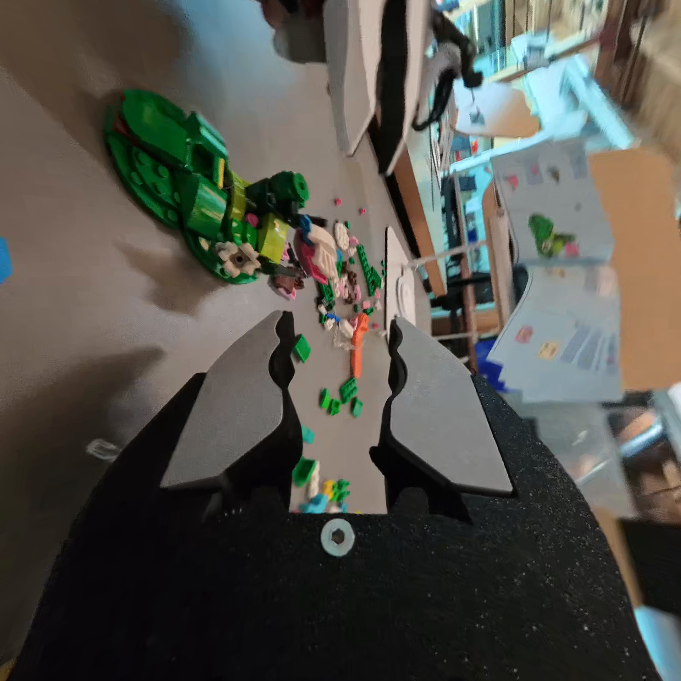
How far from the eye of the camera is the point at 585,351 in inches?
15.28

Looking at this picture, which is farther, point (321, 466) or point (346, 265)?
point (346, 265)

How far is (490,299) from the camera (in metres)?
3.11

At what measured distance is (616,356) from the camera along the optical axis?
1.278 feet

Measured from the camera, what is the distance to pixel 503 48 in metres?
4.91

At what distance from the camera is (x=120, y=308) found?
0.12m

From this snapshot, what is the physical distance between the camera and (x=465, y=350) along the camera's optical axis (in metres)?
1.92

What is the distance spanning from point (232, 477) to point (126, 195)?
128 millimetres

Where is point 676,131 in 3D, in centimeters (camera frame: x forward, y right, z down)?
(378.0, 444.1, -277.1)

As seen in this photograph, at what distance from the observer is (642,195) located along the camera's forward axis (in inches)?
15.45

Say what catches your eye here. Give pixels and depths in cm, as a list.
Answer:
- cream flower (239,259): 14.9 cm
- green lego build (173,173): 13.5 cm
- grey table (73,294): 10.2 cm

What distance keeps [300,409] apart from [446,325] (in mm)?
2979

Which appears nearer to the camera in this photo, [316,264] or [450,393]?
[450,393]

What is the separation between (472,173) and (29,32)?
5637 millimetres

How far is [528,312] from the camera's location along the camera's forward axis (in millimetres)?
364

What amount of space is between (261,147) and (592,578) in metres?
0.26

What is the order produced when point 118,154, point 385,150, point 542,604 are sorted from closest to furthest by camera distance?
point 542,604, point 118,154, point 385,150

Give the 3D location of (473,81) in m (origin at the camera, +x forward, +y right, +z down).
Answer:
(0.449, 0.209, -0.407)
